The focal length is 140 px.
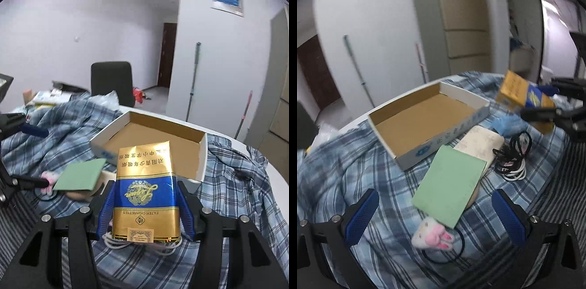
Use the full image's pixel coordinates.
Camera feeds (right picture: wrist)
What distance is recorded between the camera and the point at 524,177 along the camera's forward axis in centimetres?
19.4

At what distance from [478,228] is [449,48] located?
1143mm

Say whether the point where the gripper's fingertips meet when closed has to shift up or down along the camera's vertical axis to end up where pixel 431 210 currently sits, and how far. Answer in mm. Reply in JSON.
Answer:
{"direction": "down", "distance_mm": 44}

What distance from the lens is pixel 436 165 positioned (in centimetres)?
18.7

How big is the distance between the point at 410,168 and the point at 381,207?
0.284 ft

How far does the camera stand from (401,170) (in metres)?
0.23

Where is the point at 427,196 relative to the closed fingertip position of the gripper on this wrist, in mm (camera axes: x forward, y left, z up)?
(41, 11, -29)

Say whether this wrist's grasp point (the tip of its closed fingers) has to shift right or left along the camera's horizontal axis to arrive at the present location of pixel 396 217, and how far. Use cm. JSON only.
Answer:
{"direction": "left", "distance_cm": 5.7}

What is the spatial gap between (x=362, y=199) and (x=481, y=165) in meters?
0.14

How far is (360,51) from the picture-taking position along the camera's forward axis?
0.87 meters

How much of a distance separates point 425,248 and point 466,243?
5.3 centimetres

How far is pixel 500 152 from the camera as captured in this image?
0.699 feet

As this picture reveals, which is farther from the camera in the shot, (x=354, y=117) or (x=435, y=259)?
(x=354, y=117)

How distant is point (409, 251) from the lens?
13.0cm

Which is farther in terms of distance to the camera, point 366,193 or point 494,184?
point 494,184

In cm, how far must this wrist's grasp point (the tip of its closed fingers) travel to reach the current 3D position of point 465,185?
5.1

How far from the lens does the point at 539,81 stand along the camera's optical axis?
185.4 cm

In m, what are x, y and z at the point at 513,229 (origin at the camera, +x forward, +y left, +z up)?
(0.066, -0.047, -0.053)

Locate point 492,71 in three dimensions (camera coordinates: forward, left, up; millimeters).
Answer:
(1399, -620, 876)

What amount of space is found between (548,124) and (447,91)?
0.31 meters

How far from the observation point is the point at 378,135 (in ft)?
0.78

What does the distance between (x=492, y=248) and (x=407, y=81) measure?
1518 mm

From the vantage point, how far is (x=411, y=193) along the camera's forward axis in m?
0.20

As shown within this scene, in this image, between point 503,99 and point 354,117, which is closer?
point 503,99

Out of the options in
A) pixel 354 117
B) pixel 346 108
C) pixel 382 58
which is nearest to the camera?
pixel 382 58

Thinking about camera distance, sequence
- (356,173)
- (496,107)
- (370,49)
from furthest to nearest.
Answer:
(370,49) > (496,107) > (356,173)

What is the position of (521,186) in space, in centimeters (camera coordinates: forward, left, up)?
(18.4, -12.9, -6.6)
